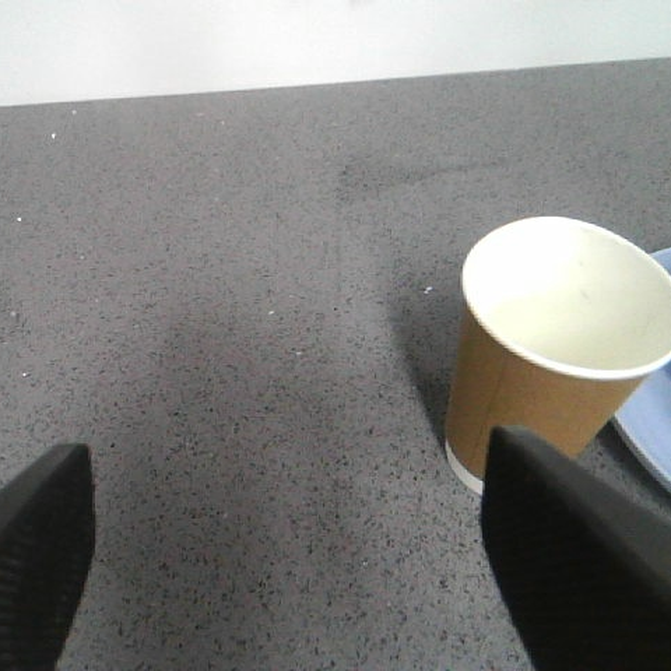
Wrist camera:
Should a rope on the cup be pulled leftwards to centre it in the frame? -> Yes
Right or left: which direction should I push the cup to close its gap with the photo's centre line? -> Left
